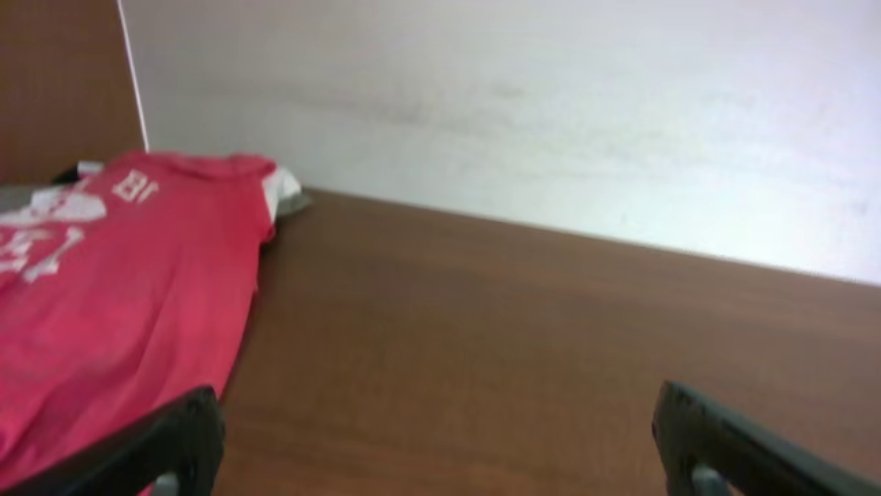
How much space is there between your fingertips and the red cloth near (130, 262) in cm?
Approx. 37.1 centimetres

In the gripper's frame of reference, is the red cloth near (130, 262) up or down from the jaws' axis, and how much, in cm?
Down 9.8 centimetres

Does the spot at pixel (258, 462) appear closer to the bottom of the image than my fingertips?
Yes

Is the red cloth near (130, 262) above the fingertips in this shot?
Yes

